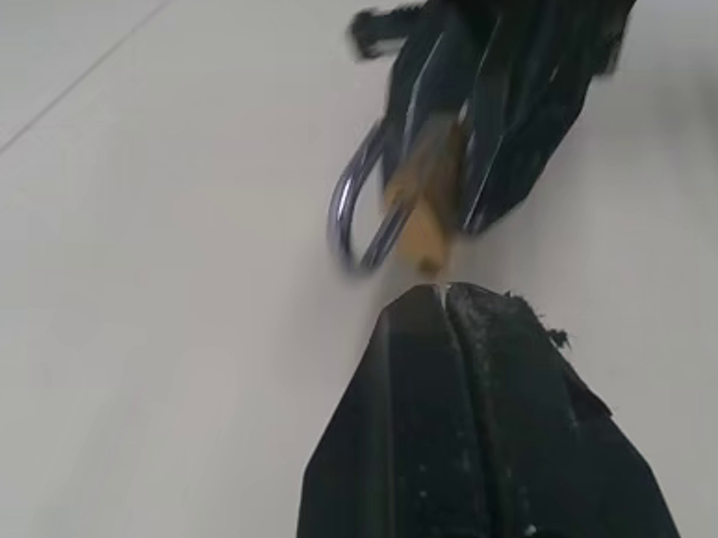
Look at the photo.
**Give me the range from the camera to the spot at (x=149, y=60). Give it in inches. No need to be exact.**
16

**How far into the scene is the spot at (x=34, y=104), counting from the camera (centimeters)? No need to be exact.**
39

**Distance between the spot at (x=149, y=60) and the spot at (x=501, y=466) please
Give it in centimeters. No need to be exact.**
40

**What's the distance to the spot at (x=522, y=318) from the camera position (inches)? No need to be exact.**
3

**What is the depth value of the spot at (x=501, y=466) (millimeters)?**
62

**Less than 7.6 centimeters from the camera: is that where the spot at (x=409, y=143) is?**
No.

